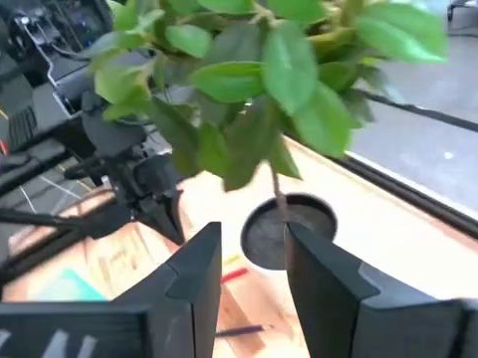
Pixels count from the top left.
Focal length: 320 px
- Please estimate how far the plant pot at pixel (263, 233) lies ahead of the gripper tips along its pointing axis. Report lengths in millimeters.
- around 281 millimeters
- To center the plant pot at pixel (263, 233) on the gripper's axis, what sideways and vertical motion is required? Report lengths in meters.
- right by 0.039 meters / down by 0.161 meters
